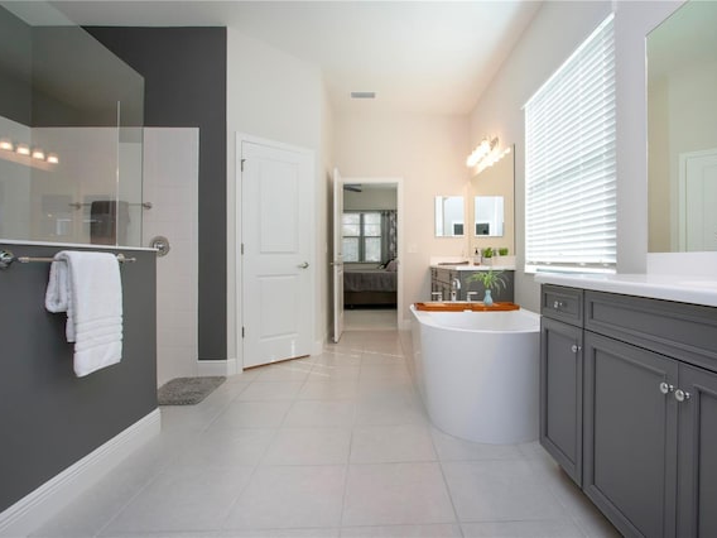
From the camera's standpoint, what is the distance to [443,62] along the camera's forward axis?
3.53 m

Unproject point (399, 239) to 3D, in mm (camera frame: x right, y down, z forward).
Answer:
(575, -410, 4869)

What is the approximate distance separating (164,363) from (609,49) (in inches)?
151

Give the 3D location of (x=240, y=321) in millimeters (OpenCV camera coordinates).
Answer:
(-1034, 461, 3160)

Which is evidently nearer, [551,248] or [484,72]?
[551,248]

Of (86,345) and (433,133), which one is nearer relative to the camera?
(86,345)

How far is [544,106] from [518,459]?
8.13ft

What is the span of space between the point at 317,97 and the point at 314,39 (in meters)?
0.54

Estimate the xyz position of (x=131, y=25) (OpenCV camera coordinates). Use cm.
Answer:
(-195, -210, 313)

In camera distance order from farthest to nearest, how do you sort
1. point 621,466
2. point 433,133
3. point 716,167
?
point 433,133, point 716,167, point 621,466

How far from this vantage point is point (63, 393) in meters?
1.44

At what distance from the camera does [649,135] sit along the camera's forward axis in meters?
1.60

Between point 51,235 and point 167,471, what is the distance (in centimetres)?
163

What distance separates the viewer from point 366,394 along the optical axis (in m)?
2.56

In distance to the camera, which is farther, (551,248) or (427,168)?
(427,168)

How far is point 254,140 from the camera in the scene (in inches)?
127

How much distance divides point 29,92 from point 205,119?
1.19 metres

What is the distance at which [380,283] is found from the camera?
686 cm

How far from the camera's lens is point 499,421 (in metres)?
1.82

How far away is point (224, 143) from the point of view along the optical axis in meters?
3.12

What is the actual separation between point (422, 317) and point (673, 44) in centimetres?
180

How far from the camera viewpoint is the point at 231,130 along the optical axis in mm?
3145

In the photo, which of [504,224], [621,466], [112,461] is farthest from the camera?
[504,224]
